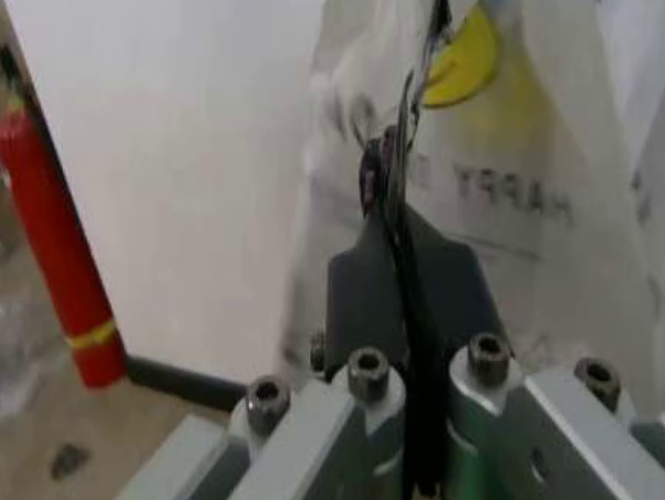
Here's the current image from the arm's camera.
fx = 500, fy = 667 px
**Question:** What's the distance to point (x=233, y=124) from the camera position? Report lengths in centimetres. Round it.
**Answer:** approx. 63 centimetres

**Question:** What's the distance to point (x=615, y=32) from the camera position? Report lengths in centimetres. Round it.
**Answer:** approx. 31 centimetres

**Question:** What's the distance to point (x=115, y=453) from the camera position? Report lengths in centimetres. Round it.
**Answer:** approx. 85 centimetres

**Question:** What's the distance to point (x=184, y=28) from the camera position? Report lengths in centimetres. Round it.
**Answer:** approx. 62 centimetres

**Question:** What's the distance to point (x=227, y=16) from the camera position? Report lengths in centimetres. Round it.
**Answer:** approx. 58 centimetres

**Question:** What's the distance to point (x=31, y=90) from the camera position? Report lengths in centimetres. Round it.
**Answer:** approx. 86 centimetres

